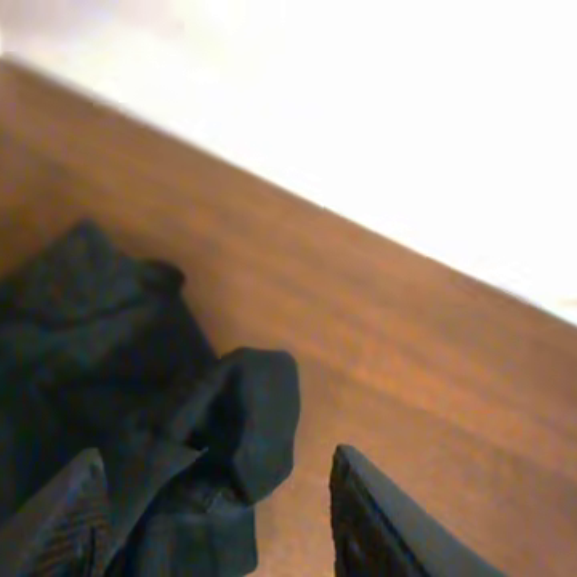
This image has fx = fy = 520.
1. I'd like the distance from the camera to the black garment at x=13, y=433. Report lengths in cm. Round it. Spell it out.
Thirty-five centimetres.
2. Based on this wrist cam shot, is the black garment left of where the TCP is now?
Yes.
